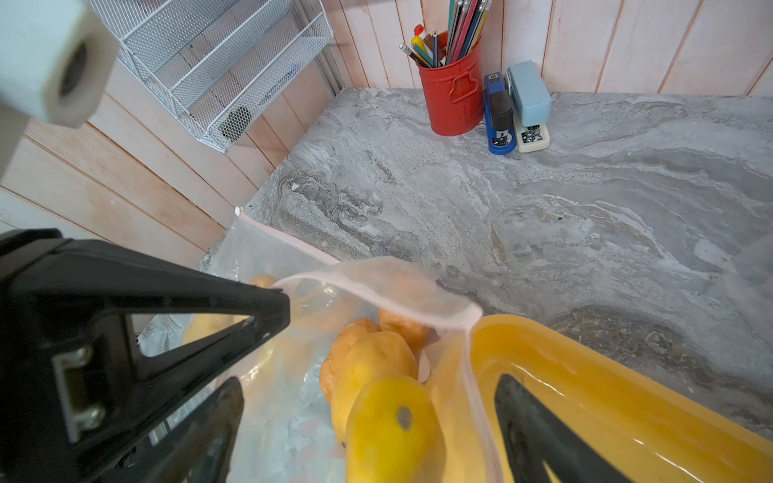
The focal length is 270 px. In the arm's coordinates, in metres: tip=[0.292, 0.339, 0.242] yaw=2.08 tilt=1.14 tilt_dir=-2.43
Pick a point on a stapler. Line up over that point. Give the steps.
Stapler: at (530, 94)
Where the gripper would land: (460, 431)
Gap right in the image ≈ 0.164 m
Gap up in the image ≈ 0.352 m
Image right, in the arm's axes = (cos(yaw), sin(yaw)) = (cos(2.08), sin(2.08)) = (-0.487, 0.873)
Image up, in the arm's axes = (-sin(yaw), cos(yaw)) = (-0.873, -0.487)
Move = gap right × image right + gap up × image up = 0.164 × (-0.487, 0.873) + 0.352 × (-0.873, -0.487) = (-0.387, -0.028) m
Goal = tip + move = (0.292, 0.339) + (-0.387, -0.028) = (-0.095, 0.311) m
Distance to move = √((-0.387)² + (-0.028)²) = 0.388 m
Lined up before the move (within 0.02 m)? 0.388 ≥ 0.02, so no
